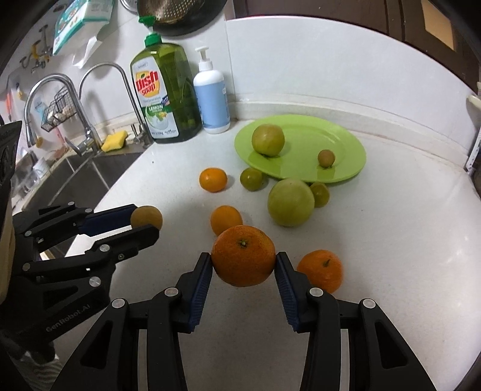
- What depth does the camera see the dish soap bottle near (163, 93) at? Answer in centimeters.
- Around 27.3 cm.
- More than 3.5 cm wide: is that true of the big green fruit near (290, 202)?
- Yes.
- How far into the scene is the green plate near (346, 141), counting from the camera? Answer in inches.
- Around 11.0 in.
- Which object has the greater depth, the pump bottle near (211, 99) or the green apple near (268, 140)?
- The pump bottle.
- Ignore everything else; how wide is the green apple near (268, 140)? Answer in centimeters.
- Around 4.8 cm.
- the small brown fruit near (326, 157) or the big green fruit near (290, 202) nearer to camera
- The big green fruit.
